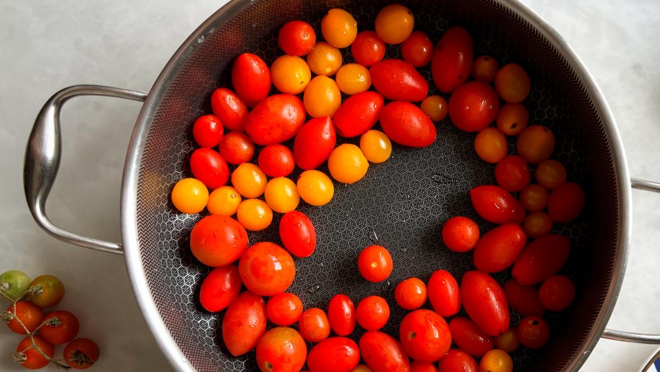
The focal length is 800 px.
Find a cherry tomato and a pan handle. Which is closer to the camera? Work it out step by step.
Cherry tomato: pixel (452, 59), depth: about 51.8 cm
Pan handle: pixel (50, 160), depth: about 46.0 cm
Depths: 46.0 < 51.8
Closer to the camera: pan handle
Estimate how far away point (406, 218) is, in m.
0.540
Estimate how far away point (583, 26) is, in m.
0.561
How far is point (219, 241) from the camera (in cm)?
49.9
